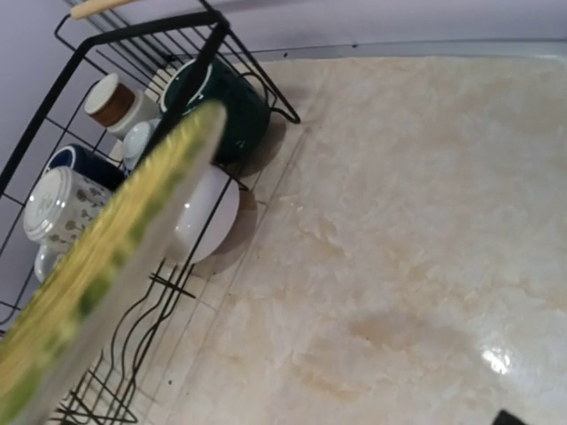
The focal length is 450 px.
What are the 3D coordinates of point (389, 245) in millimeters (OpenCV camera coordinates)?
(91, 27, 365)

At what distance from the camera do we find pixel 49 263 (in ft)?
1.448

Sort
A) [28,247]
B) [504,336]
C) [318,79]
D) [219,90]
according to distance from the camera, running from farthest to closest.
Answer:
[28,247], [318,79], [219,90], [504,336]

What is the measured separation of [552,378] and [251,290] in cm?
26.6

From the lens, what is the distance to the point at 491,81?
0.376 metres

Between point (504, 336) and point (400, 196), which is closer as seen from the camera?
point (504, 336)

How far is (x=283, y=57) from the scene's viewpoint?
571 millimetres

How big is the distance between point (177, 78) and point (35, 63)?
320 mm

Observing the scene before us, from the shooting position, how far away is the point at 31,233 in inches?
17.00

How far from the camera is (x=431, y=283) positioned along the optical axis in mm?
332

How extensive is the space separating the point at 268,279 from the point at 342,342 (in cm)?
9.9

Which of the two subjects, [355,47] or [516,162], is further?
[355,47]

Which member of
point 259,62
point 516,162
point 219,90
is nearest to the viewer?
point 516,162

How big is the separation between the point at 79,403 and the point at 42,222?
0.694ft

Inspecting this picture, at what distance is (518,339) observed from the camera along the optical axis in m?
0.279

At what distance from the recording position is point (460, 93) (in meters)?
0.389

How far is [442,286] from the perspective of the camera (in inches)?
12.83

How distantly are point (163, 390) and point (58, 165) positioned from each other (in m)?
0.308

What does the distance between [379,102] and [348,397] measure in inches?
10.92

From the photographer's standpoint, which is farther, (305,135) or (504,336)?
(305,135)

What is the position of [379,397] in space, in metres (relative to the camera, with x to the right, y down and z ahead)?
(0.074, 0.136, 0.315)

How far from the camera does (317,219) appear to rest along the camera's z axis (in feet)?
1.371

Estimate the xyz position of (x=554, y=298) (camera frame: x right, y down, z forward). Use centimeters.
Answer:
(18.7, 5.9, 27.6)
